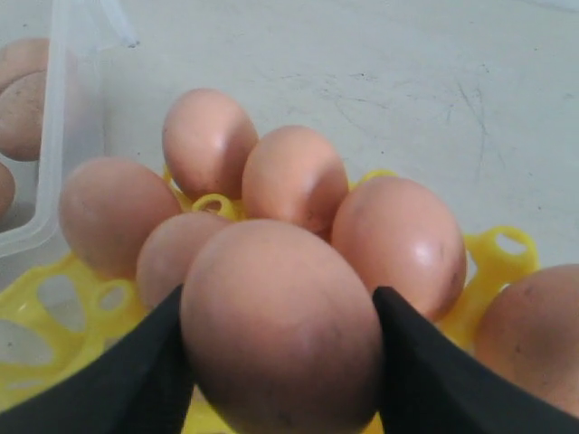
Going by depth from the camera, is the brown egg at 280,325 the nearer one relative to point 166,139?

Yes

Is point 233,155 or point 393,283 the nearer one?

Point 393,283

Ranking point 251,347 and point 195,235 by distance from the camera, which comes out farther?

Point 195,235

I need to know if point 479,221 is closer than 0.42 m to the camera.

Yes

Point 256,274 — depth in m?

Roughly 0.084 m

